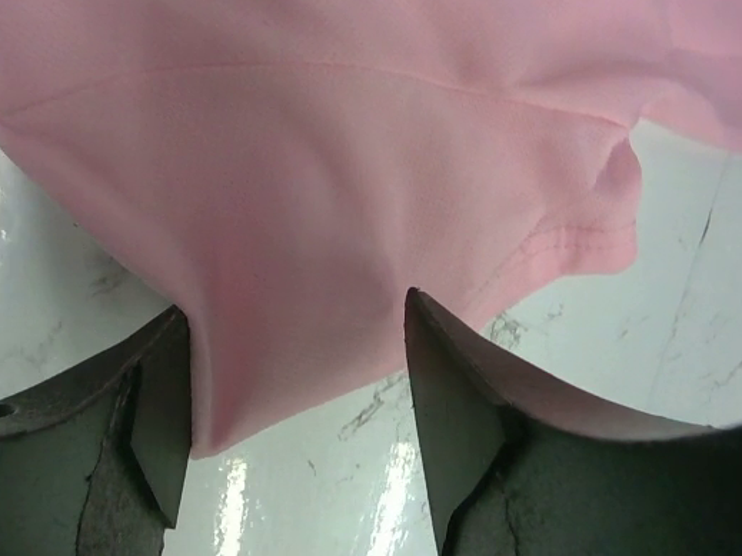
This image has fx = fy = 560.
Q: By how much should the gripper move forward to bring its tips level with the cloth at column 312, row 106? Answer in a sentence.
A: In the gripper's forward direction, the gap from the tips to the cloth at column 312, row 106 measures 3.6 cm.
